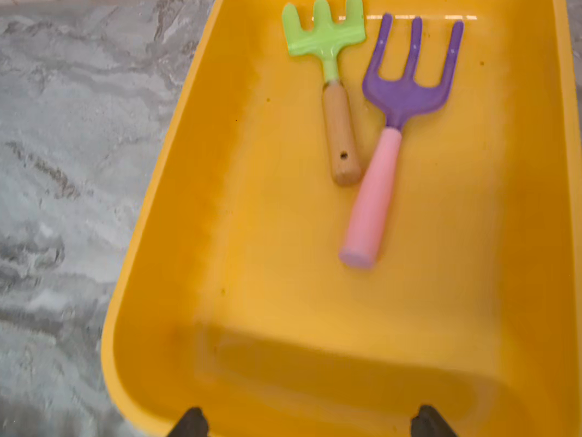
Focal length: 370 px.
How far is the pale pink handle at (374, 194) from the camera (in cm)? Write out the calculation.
Physical size ≈ 10.2 cm
Opposite edges: (354, 267), (394, 129)
Apparent size = √((394 − 354)² + (267 − 129)²) = 144 px
Depth = focal length × physical size / apparent size = 370 × 10.2 / 144 = 26.2 cm
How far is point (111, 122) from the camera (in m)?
0.372
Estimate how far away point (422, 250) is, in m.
0.262
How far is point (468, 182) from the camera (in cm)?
27.2
